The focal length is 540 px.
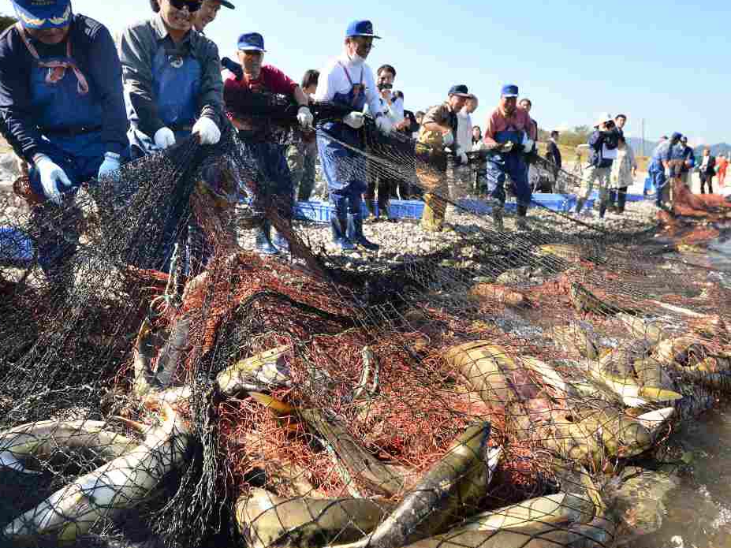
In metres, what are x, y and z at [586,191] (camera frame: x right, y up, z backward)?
(4.91, 1.82, -12.23)

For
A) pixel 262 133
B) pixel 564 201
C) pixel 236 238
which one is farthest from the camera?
pixel 564 201

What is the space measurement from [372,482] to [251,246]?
3846 mm

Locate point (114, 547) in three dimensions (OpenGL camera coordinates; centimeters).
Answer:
(-102, -111, -217)

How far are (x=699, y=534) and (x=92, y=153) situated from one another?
4.76m

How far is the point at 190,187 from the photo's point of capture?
3.75 meters

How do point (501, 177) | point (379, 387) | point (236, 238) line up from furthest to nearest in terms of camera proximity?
1. point (501, 177)
2. point (236, 238)
3. point (379, 387)

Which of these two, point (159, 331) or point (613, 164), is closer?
point (159, 331)

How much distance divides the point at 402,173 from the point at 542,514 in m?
4.22

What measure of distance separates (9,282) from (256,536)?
7.74ft

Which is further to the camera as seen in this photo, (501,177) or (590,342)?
(501,177)

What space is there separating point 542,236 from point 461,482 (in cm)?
480

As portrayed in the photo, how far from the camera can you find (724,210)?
14.5m

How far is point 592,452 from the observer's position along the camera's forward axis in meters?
3.07

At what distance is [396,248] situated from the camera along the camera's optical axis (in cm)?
721

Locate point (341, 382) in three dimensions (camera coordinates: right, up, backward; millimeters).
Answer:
(-133, -607, -3038)

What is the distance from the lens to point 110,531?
2.17m

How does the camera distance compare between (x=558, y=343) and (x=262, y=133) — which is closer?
(x=558, y=343)

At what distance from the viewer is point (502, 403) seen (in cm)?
304

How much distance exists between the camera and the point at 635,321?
4.55 m

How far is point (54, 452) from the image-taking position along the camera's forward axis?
93.7 inches

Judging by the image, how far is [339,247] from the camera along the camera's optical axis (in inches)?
282

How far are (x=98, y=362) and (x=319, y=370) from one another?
4.44ft
